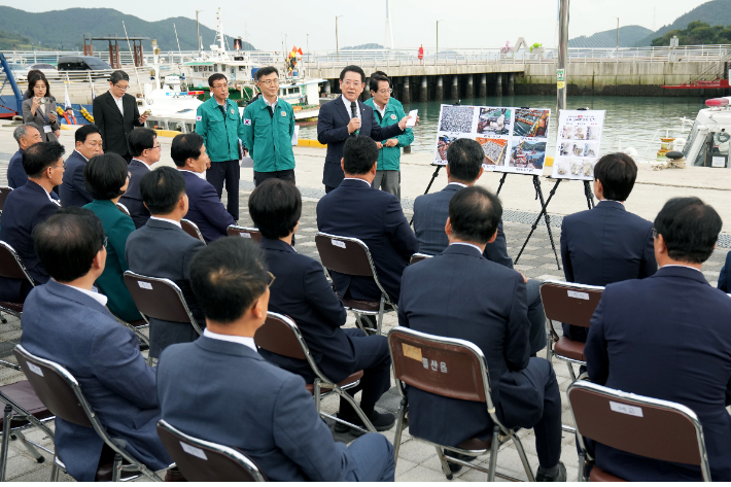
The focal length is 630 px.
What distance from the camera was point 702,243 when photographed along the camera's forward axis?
209cm

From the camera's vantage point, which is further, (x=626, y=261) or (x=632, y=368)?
(x=626, y=261)

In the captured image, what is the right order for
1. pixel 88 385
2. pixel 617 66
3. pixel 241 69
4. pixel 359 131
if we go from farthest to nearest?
pixel 617 66
pixel 241 69
pixel 359 131
pixel 88 385

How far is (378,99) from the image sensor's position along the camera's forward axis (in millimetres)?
6832

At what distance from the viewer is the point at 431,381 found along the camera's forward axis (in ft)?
7.80

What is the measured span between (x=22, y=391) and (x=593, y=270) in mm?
2803

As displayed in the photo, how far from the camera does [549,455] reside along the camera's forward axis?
2711 millimetres

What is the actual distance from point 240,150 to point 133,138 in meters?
2.33

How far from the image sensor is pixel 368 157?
3998mm

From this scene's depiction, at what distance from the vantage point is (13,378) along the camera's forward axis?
3984 mm

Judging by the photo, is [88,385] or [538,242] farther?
[538,242]

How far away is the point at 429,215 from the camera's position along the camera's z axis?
12.1ft

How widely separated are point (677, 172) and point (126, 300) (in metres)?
10.1

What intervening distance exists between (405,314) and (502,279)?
1.47 feet

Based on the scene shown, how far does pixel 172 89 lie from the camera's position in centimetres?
3228

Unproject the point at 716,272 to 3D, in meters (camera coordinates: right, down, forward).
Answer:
(3.12, 0.26, 5.58)

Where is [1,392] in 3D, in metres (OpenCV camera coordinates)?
(-1.53, 0.63, 2.63)

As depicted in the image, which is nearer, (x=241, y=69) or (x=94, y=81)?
(x=241, y=69)

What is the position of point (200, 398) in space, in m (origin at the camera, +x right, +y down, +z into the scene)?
(-0.44, 0.42, 1.69)

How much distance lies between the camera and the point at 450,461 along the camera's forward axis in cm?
283

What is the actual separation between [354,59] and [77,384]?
1880 inches

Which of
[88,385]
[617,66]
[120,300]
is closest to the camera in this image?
[88,385]

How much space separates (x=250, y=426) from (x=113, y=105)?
6.85m
